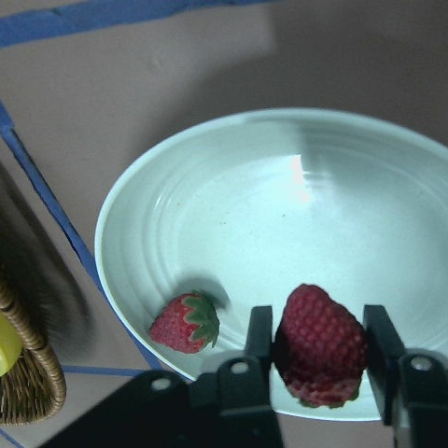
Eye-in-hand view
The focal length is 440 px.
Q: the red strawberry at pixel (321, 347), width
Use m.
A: Something like 0.028 m.
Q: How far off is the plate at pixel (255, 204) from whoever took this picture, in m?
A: The plate at pixel (255, 204) sits about 0.186 m away.
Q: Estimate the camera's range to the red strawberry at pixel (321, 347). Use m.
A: Depth: 0.126 m.
